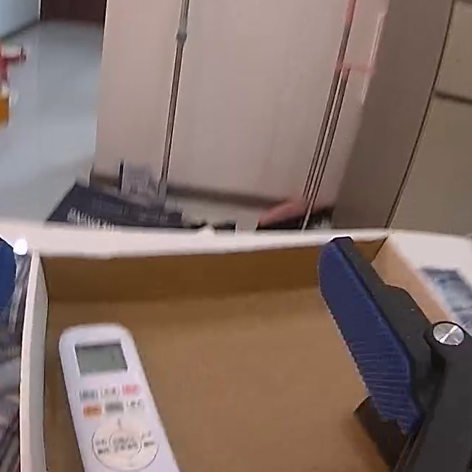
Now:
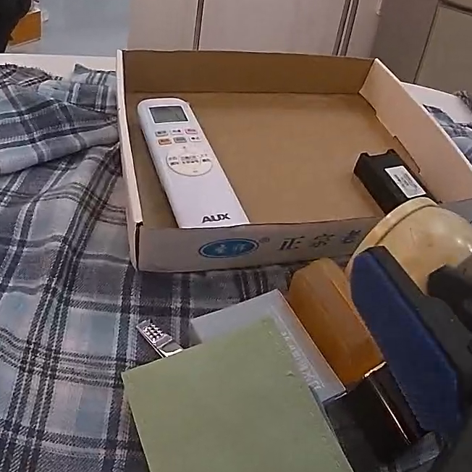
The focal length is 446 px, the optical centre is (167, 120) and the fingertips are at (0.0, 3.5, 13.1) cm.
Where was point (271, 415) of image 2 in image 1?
out of view
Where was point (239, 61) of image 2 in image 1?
[207, 263]
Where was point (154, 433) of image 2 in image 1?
out of view
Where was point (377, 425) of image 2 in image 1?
out of view
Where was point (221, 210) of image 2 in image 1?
out of view
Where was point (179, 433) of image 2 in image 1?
out of view
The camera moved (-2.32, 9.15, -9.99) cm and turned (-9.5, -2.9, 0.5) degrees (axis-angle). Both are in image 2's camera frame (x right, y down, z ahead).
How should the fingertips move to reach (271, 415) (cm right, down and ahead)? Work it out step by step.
Same point in image 1: out of view, so can't triangulate
Depth ≈ 14.0 cm
Right of the camera ≈ 4.0 cm
Down from the camera ≈ 11.3 cm
From the fingertips = (right, down, depth) − fingertips = (4.0, 11.3, 14.0) − (0.0, 3.5, 13.1) = (4.0, 7.8, 0.9) cm
Between the fingers? no
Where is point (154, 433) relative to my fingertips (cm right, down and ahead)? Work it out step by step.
Same point in image 1: out of view, so can't triangulate
Depth ≈ 14.4 cm
Right of the camera ≈ -0.5 cm
Down from the camera ≈ 12.3 cm
From the fingertips = (right, down, depth) − fingertips = (-0.5, 12.3, 14.4) − (0.0, 3.5, 13.1) = (-0.5, 8.8, 1.3) cm
Between the fingers? no
